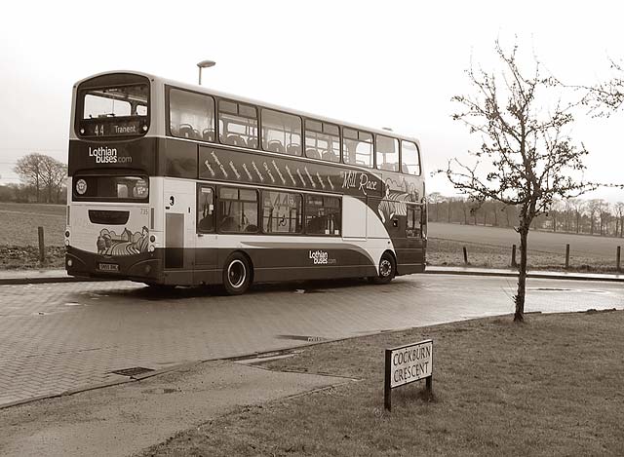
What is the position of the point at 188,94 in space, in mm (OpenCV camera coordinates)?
(-2702, -2948, 16453)

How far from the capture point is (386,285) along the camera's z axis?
2347 centimetres

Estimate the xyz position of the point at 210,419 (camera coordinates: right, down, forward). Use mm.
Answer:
(-836, 1569, 6164)

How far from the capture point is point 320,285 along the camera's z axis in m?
22.6

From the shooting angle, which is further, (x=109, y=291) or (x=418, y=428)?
(x=109, y=291)

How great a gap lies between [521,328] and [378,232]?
1096 cm

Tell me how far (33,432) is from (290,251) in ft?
45.3

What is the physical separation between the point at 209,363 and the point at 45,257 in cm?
1726

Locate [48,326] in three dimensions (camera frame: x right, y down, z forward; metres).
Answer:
(-4.23, 1.58, 12.05)

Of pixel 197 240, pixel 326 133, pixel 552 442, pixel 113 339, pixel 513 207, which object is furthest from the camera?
pixel 326 133

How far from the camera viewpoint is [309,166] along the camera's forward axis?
20000 millimetres

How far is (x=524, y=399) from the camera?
705 cm

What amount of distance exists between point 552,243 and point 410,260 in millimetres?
53810

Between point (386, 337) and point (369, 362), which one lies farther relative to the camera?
point (386, 337)

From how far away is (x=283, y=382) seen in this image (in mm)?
7895

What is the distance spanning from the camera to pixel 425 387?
23.5ft

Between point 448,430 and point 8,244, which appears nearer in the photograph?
point 448,430

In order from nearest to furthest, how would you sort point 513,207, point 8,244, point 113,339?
point 113,339 → point 513,207 → point 8,244

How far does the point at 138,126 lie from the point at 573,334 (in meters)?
9.67

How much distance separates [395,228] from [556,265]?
58.3ft

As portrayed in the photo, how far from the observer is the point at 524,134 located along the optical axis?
1232cm

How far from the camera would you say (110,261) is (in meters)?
16.4

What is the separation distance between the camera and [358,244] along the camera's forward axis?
72.5 ft
